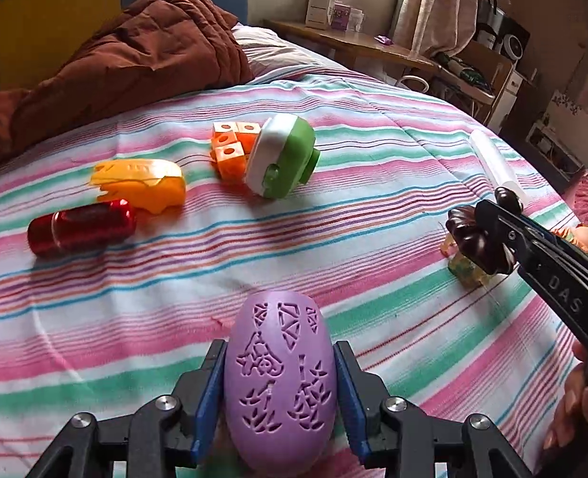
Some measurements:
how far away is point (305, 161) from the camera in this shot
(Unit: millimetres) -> 180
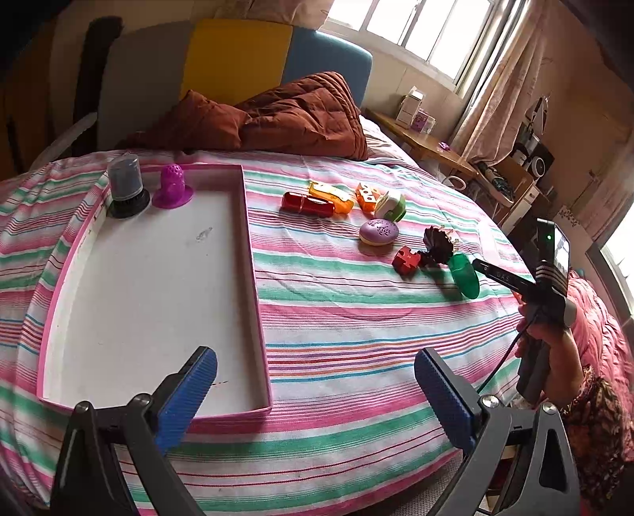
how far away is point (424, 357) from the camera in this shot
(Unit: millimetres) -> 101
